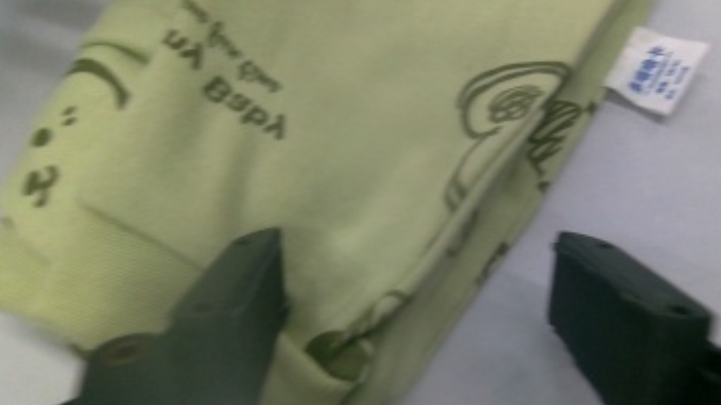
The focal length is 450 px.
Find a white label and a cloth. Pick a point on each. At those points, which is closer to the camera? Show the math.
White label: at (660, 68), depth ≈ 13.5 cm
Cloth: at (302, 118), depth ≈ 10.9 cm
Comparison: 10.9 < 13.5
Closer: cloth
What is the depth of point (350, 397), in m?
0.100
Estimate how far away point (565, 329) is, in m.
0.087
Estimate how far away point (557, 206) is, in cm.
12.4
